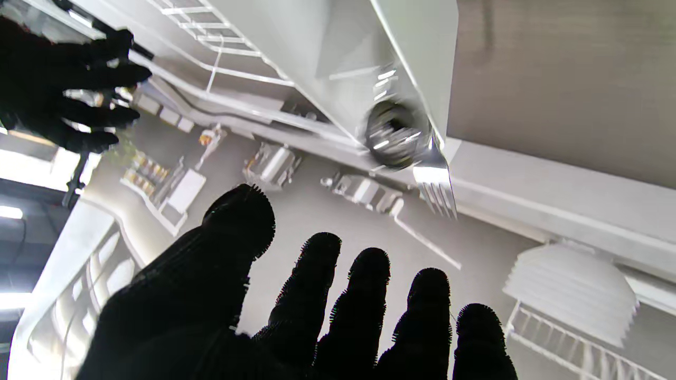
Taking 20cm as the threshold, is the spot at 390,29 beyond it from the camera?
No.
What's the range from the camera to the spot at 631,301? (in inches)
10.7
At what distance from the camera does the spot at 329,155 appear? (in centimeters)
52.3
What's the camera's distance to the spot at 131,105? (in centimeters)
91.1
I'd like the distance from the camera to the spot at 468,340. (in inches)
4.4
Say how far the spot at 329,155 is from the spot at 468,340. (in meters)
0.436
